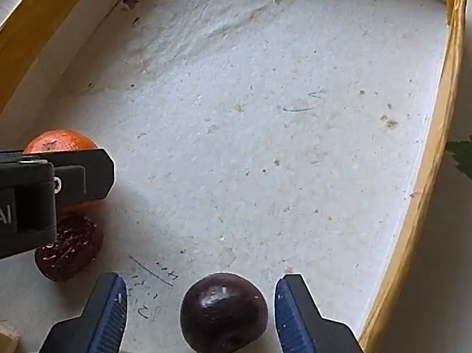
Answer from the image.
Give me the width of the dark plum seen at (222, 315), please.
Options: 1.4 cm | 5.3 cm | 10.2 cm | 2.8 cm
2.8 cm
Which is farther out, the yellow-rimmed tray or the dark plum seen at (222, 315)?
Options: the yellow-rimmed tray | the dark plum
the yellow-rimmed tray
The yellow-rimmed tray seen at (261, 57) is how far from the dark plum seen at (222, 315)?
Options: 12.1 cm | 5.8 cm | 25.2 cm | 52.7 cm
12.1 cm
